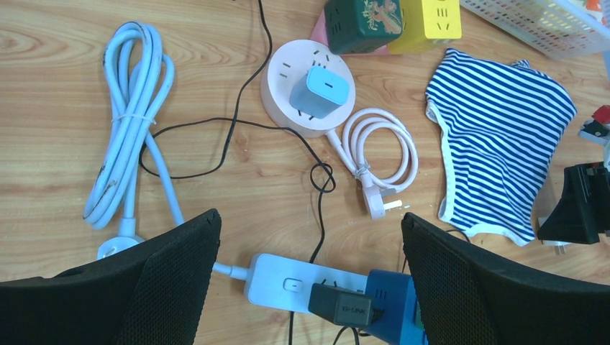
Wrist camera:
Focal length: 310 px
Operator: To get my fingers lined up with the white power strip at (283,277), which way and how far do I move sideways, in inches?
Robot: Left by 1.0 inches.
Operator: Where does the light blue plug sit laterally compared with the fingertips, in inches?
Robot: Right by 0.3 inches.
